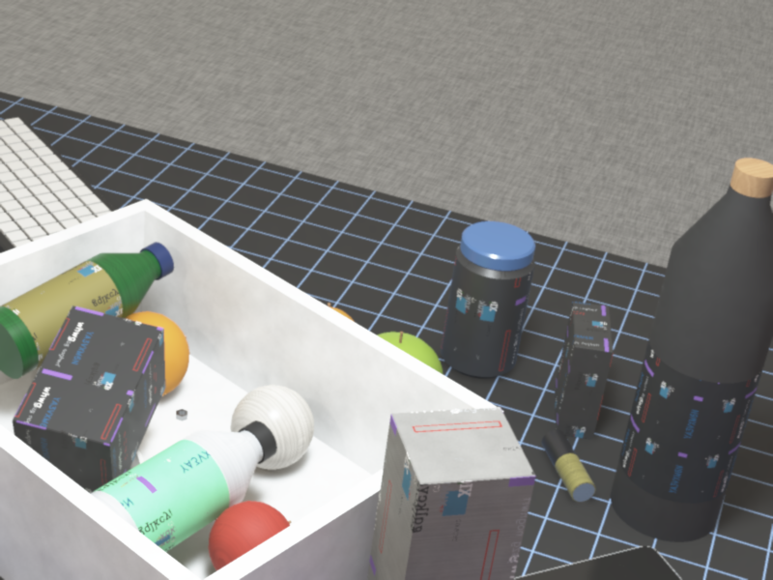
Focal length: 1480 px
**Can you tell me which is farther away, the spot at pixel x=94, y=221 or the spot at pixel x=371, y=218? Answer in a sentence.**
The spot at pixel x=371, y=218 sits farther back.

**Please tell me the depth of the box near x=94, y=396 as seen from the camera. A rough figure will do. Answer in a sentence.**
I'd say 107 centimetres.

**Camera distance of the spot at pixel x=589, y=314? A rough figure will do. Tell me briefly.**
Approximately 128 centimetres.

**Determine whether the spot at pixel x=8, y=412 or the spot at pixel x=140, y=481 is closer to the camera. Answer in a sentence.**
The spot at pixel x=140, y=481 is nearer.

